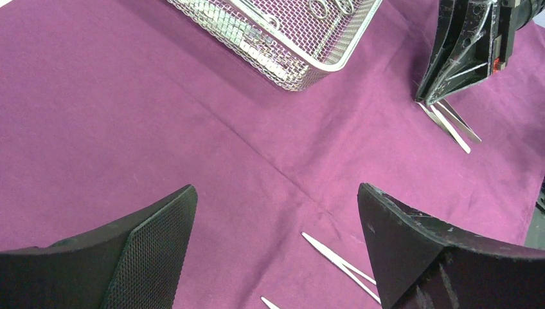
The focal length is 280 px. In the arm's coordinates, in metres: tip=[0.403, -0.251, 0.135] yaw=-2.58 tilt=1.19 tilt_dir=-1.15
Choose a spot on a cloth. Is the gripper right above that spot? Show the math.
Cloth: pixel (141, 114)
Going straight down, the gripper lands at: (236, 210)
Gap right in the image ≈ -0.089 m
Gap up in the image ≈ 0.078 m
Image right, in the arm's axes = (cos(yaw), sin(yaw)) = (cos(-2.58), sin(-2.58)) = (-0.846, -0.533)
Image up, in the arm's axes = (-sin(yaw), cos(yaw)) = (0.533, -0.846)
Move = gap right × image right + gap up × image up = -0.089 × (-0.846, -0.533) + 0.078 × (0.533, -0.846) = (0.117, -0.019) m
New position = tip + move = (0.403, -0.251) + (0.117, -0.019) = (0.520, -0.270) m
Distance to move = √(0.117² + (-0.019)²) = 0.119 m
Lined up (within 0.02 m)? 0.119 ≥ 0.02, so no
